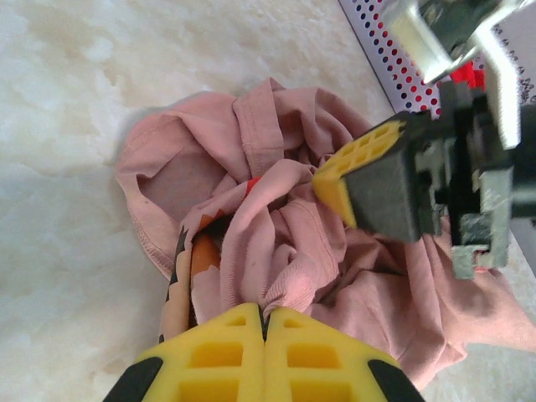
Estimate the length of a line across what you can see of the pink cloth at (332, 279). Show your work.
Real size ≈ 24.7 cm
Endpoints: (177, 105), (425, 383)
Size in the image = √((425 - 177)² + (383 - 105)²) = 373 px
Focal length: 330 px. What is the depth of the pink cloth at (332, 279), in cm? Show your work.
Depth = focal length × real size / size in the image = 330 × 24.7 / 373 = 21.9 cm
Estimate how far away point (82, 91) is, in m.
0.217
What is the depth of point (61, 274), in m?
0.175
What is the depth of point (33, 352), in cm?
15.7
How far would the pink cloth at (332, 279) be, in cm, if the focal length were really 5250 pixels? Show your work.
Depth = focal length × real size / size in the image = 5250 × 24.7 / 373 = 347.7 cm
